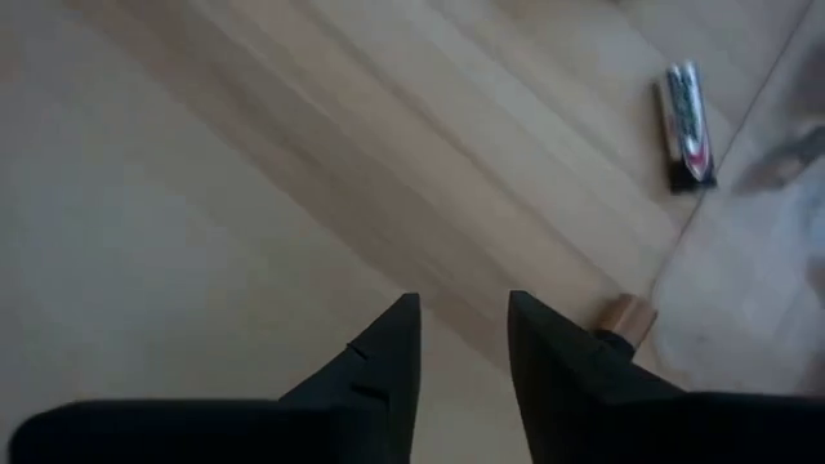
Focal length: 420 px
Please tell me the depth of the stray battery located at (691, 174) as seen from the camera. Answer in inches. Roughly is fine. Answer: 6 in
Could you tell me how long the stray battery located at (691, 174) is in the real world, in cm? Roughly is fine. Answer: 5 cm
